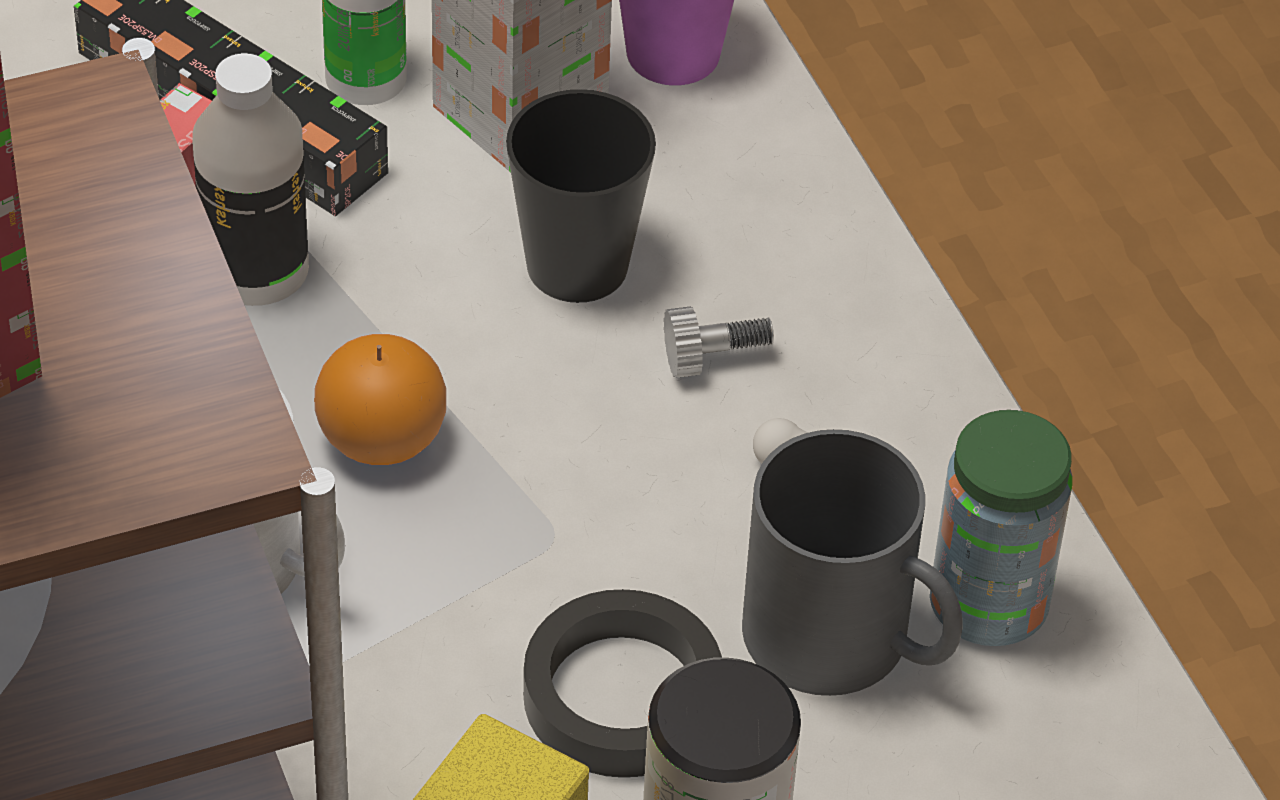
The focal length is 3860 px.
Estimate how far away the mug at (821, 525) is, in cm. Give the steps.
Actual size ≈ 13.8 cm
Edge pixels: (795, 437), (870, 685)
Apparent size = √((870 − 795)² + (685 − 437)²) = 259 px
Depth = focal length × actual size ÷ apparent size = 3860 × 13.8 ÷ 259 = 205.7 cm
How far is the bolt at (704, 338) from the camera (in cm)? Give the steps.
Actual size ≈ 6.1 cm
Edge pixels: (665, 344), (772, 330)
Apparent size = √((772 − 665)² + (344 − 330)²) = 108 px
Depth = focal length × actual size ÷ apparent size = 3860 × 6.1 ÷ 108 = 218.0 cm
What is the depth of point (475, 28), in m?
2.19
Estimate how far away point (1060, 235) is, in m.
3.34
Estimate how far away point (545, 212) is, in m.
2.12
